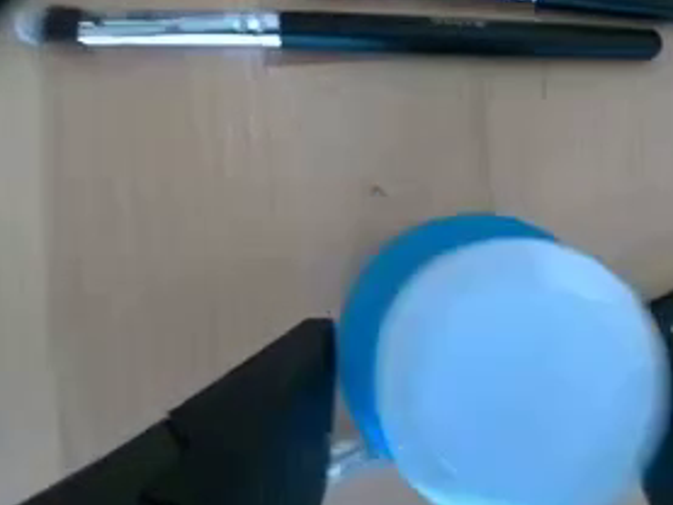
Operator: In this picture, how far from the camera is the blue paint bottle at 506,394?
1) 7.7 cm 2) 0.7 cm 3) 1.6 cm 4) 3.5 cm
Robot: 1
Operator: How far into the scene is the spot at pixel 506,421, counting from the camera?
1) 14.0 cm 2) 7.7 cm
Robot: 2
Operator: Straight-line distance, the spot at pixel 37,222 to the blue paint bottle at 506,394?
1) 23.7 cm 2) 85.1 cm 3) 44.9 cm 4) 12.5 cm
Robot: 4
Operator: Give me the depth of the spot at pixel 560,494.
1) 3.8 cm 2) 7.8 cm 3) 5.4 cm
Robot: 2
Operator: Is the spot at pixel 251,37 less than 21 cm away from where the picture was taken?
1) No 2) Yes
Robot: 2
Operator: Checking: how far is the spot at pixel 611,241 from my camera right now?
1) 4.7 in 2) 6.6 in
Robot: 2
